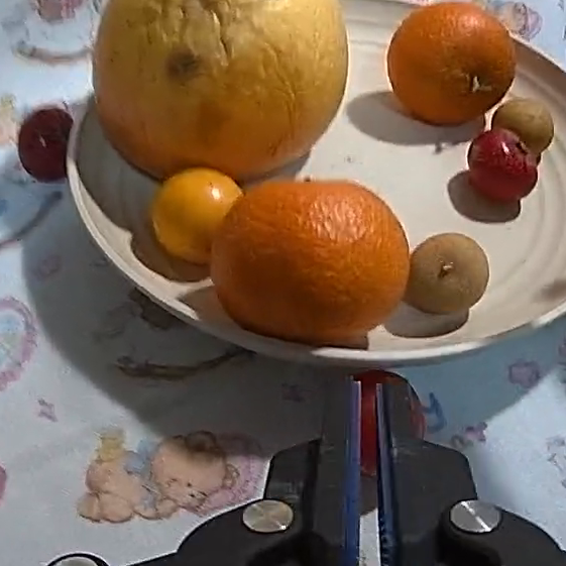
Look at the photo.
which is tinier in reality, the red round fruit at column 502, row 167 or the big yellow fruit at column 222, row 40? red round fruit
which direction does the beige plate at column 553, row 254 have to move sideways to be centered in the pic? left
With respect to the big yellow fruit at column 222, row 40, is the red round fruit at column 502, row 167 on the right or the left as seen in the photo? right
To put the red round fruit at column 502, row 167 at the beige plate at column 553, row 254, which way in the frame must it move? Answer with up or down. down
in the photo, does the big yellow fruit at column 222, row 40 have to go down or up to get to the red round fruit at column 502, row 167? down
